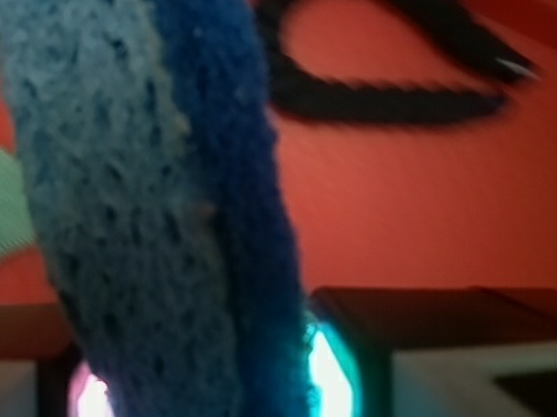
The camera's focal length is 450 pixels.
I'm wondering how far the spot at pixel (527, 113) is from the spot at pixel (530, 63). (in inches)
distance from the spot at pixel (530, 63) to the spot at pixel (527, 113) is roughly 0.9in

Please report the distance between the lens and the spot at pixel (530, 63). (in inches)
The spot at pixel (530, 63) is at a depth of 8.1in.

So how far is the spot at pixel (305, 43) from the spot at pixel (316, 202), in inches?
Straight-line distance, the spot at pixel (305, 43) to the spot at pixel (316, 202): 2.6in.

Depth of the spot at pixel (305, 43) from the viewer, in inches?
From the lens, the spot at pixel (305, 43) is about 7.3in away.

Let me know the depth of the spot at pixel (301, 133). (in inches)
The picture puts the spot at pixel (301, 133) at a depth of 7.4in.

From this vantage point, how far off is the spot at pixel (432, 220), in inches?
The spot at pixel (432, 220) lies at roughly 8.0in from the camera.

